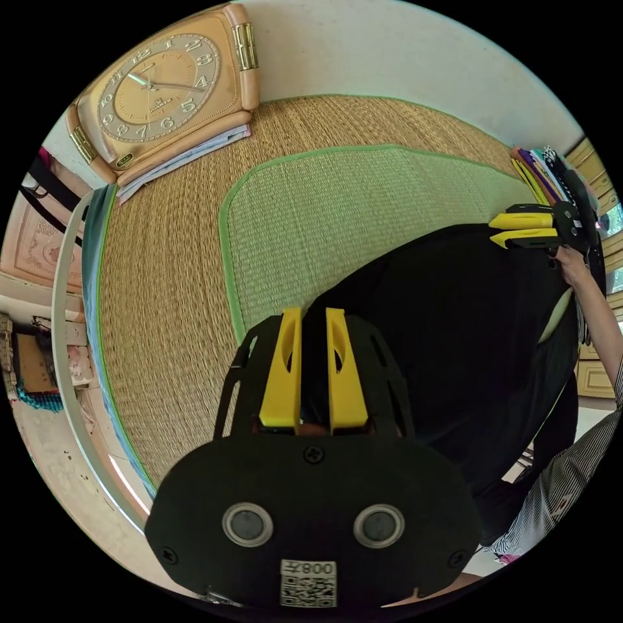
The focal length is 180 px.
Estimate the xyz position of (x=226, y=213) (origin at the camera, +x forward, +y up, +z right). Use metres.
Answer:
(0.215, 0.145, -0.122)

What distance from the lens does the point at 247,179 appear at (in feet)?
0.722

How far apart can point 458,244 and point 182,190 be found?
454mm

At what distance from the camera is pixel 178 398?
192mm

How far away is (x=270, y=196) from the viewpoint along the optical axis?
21.7cm

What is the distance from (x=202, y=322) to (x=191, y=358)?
49 mm

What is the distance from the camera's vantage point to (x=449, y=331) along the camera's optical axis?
0.641ft

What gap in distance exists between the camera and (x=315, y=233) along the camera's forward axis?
0.704 ft

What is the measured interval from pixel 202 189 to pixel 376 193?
0.272 metres

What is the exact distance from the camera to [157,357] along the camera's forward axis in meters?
0.196

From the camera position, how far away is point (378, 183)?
223 mm

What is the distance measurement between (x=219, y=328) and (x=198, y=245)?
0.394 feet

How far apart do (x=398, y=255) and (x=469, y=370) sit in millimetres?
189

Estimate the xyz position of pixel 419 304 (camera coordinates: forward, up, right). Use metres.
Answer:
(0.195, 0.014, 0.126)

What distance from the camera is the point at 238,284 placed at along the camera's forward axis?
0.679ft

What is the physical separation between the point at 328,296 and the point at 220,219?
0.606ft

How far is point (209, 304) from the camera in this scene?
0.667ft

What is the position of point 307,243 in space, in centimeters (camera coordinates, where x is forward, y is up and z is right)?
(21.3, 9.1, -0.7)
